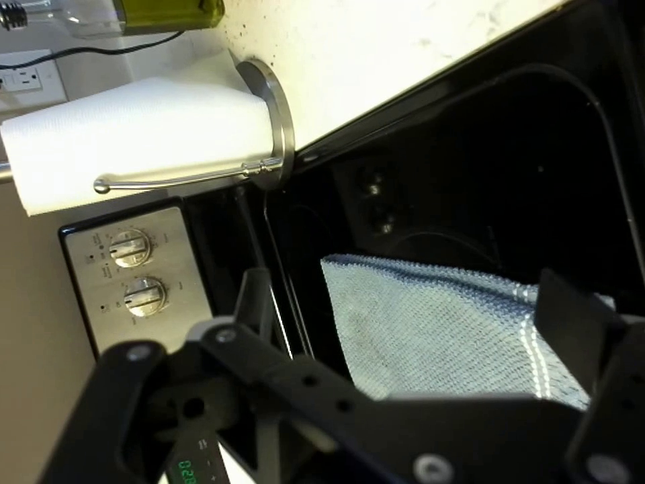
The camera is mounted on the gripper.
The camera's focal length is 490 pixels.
Next: overall length of the paper towel roll.
A) 0.150 metres
B) 0.296 metres
C) 0.076 metres
Answer: B
the paper towel roll, width
A) 0.119 metres
B) 0.073 metres
Answer: A
Let me know the depth of the paper towel roll.
A) 0.548 metres
B) 0.380 metres
Answer: A
